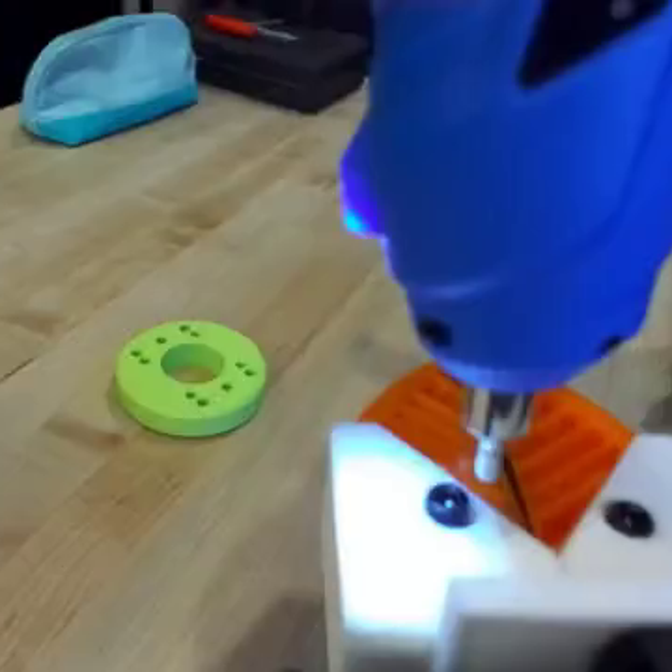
> Now find how far the blue pouch at <109, 81> is from the green disc at <187, 364>. Answer in mm.
roughly 404 millimetres
> Can I get the width of the green disc at <187, 364> (mm)?
roughly 85 millimetres
> Guess how far the blue pouch at <109, 81> is from the lens. Answer in mm.
roughly 687 millimetres
